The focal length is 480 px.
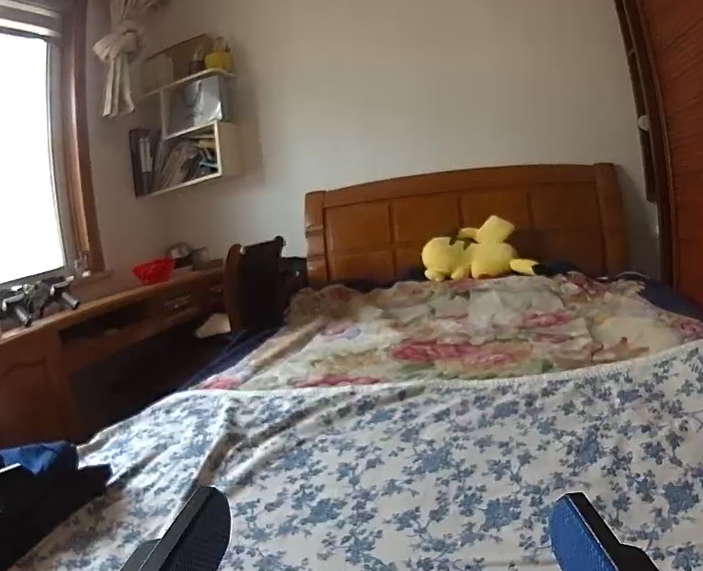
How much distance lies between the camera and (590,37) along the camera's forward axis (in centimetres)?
185.9

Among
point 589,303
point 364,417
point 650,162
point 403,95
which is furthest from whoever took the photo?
point 403,95

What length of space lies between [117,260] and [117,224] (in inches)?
7.37

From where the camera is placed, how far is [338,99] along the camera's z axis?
2.242 m

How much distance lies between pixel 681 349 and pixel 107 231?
2325 mm

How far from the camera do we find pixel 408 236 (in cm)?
213.5

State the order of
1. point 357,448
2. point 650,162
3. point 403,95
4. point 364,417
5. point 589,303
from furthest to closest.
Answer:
point 403,95 → point 650,162 → point 589,303 → point 364,417 → point 357,448

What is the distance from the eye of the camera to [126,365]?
1.758 m

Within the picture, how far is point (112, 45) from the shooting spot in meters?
1.905

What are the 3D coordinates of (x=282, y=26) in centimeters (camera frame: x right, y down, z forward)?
(-38.4, -139.7, 225.5)

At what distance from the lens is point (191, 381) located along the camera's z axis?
50.37 inches

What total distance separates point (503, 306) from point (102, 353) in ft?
4.684

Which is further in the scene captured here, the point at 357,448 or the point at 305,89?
the point at 305,89

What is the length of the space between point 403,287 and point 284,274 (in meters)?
0.548

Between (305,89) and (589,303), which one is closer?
(589,303)

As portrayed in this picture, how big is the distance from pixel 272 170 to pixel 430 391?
176.3cm

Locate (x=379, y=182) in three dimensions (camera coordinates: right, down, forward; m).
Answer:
(0.126, -0.490, 2.206)

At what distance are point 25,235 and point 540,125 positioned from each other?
2352mm

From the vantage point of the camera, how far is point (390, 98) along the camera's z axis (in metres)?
2.175

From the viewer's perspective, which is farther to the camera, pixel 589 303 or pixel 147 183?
pixel 147 183

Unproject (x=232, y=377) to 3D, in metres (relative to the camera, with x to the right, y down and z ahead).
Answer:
(-0.324, 0.242, 1.239)

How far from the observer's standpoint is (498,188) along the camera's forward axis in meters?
2.034

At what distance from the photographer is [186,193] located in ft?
8.298
